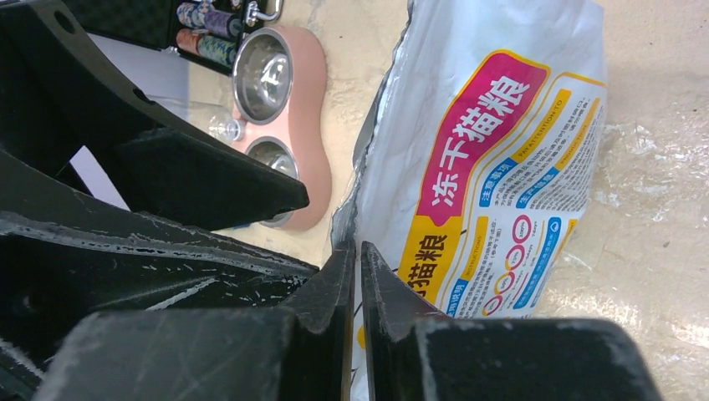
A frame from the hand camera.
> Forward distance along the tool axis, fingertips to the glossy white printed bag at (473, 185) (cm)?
approximately 4.7 centimeters
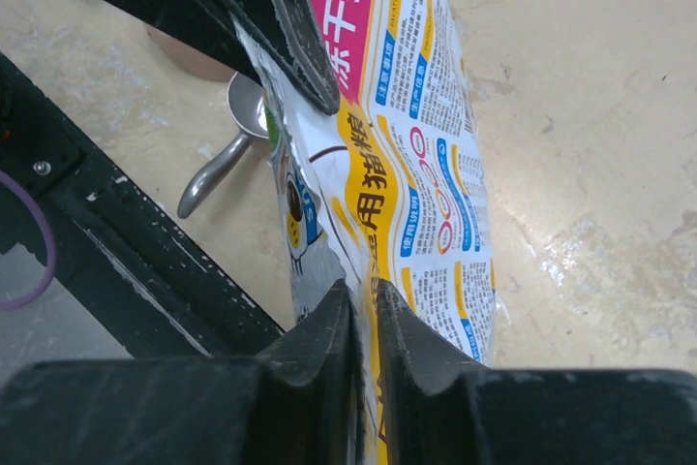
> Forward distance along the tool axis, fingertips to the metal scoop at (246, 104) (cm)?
approximately 29.8 centimeters
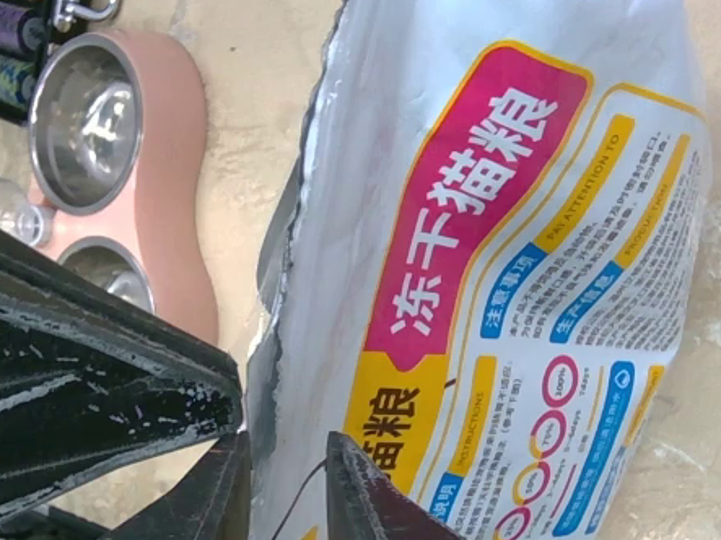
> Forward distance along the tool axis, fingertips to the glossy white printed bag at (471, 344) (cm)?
approximately 5.2 centimeters
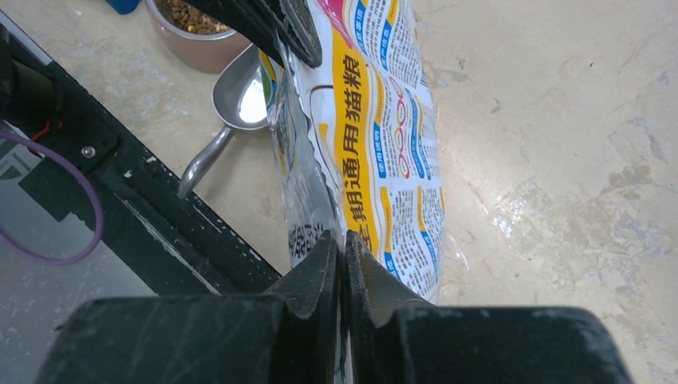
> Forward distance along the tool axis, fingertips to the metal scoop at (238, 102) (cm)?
approximately 28.8 centimeters
